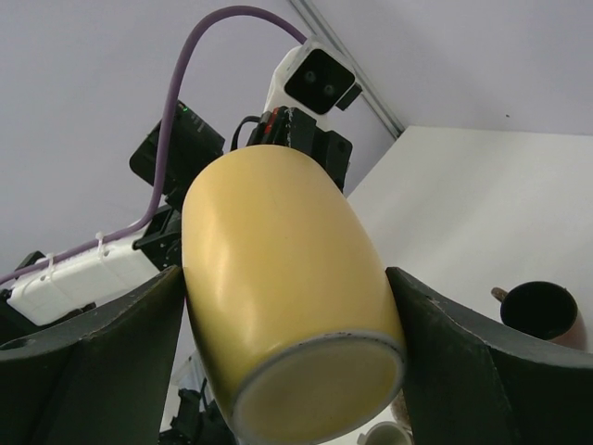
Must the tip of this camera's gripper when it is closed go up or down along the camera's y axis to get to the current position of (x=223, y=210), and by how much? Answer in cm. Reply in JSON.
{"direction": "up", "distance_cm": 2.5}

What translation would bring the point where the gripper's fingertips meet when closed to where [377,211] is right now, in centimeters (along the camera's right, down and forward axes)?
(17.9, -5.0, 63.5)

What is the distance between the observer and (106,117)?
71.6 centimetres

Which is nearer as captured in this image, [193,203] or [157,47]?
[193,203]

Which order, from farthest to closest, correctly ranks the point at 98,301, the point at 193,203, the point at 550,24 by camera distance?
the point at 550,24
the point at 98,301
the point at 193,203

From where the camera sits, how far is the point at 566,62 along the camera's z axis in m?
0.474

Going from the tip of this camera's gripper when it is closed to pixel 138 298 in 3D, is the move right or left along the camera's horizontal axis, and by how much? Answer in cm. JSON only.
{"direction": "left", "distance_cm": 4.2}

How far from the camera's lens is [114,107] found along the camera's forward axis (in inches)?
28.21

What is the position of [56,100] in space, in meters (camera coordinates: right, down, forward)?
(-0.454, -0.236, 0.678)

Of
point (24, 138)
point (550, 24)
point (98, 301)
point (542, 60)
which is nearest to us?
point (98, 301)

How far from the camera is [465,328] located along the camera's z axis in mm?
87

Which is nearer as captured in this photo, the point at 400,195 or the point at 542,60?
the point at 542,60

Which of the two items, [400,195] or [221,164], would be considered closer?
[221,164]

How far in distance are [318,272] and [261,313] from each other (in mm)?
21

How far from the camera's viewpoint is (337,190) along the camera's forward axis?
0.154 meters

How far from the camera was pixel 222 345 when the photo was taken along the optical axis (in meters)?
0.105

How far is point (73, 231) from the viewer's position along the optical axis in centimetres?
75.5

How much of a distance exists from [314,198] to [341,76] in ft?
0.530

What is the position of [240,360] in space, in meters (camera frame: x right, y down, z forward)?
(-0.015, 0.037, 0.099)

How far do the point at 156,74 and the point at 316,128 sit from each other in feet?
1.983

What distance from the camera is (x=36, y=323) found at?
1.295ft

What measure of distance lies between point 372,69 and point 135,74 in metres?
0.509

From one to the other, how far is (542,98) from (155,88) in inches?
27.33

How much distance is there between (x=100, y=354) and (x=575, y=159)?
0.654 meters

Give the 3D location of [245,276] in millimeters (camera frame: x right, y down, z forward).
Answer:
(-16, 15, 110)

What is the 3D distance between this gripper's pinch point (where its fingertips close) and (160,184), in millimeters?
187

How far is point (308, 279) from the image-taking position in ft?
0.349
